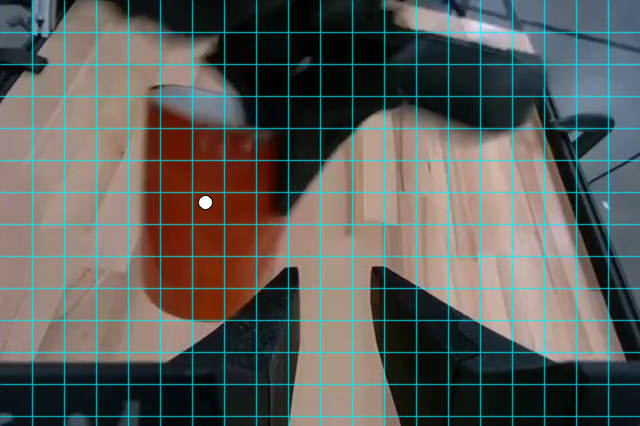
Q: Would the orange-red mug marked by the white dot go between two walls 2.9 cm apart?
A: No
